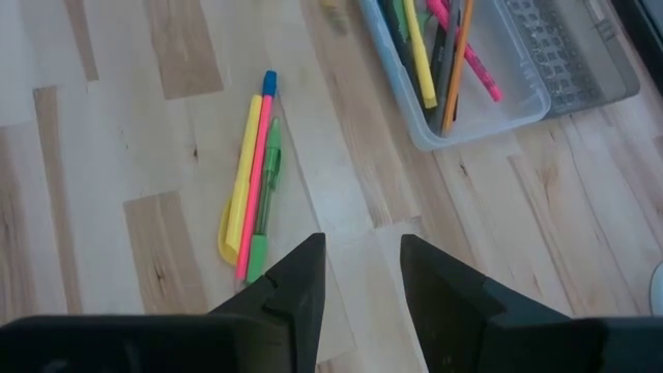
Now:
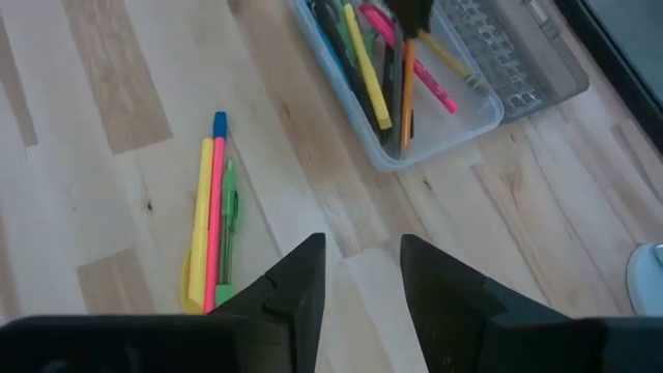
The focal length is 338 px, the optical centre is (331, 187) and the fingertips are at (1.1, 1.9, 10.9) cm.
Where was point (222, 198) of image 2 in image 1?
[265, 154]
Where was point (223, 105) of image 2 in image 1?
[274, 65]
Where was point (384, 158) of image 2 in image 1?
[427, 134]
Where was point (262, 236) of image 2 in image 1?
[299, 195]
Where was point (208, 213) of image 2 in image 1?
[251, 168]
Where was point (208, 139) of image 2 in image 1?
[257, 96]
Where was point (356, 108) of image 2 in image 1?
[404, 83]
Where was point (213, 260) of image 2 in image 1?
[252, 212]
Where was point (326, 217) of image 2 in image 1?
[362, 185]
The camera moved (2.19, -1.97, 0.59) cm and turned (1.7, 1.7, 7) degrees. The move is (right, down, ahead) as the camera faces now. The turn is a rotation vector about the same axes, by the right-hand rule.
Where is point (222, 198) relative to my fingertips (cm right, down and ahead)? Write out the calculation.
In image 1: (265, 154)
Lens distortion: small
Without the rotation = (265, 154) rotated by (-1.7, -1.7, -7) degrees = (252, 173)
Shift in x = 252 - 222 = 30 px
Pixels from centre = 252 - 331 = -79 px
Depth = (focal length * move right - pixels from centre * move ahead) / shift = (338 * 2.19 - (-79) * 0.59) / 30 = (740.22 - (-46.61)) / 30 = 786.83 / 30 = 26.2 cm
Right of the camera = (x - centre x) * depth / focal length = (222 - 331) * 26.2 / 338 = -8.4 cm
Down from the camera = (y - centre y) * depth / focal length = (198 - 187) * 26.2 / 338 = 0.9 cm
Offset = (right, down, depth) - fingertips = (-8.4, 0.9, 26.2) - (1.1, 1.9, 10.9) = (-9.5, -1.0, 15.3) cm
Between the fingers? no
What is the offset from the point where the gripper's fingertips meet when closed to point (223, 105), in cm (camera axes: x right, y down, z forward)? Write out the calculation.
In image 1: (274, 65)
Lens distortion: small
Without the rotation = (274, 65) rotated by (-1.7, -1.7, -7) degrees = (250, 84)
Shift in x = 250 - 223 = 27 px
Pixels from centre = 250 - 331 = -81 px
Depth = (focal length * move right - pixels from centre * move ahead) / shift = (338 * 2.19 - (-81) * 0.59) / 27 = (740.22 - (-47.79)) / 27 = 788.01 / 27 = 29.2 cm
Right of the camera = (x - centre x) * depth / focal length = (223 - 331) * 29.2 / 338 = -9.3 cm
Down from the camera = (y - centre y) * depth / focal length = (105 - 187) * 29.2 / 338 = -7.1 cm
Offset = (right, down, depth) - fingertips = (-9.3, -7.1, 29.2) - (1.1, 1.9, 10.9) = (-10.4, -9.0, 18.3) cm
Between the fingers? no
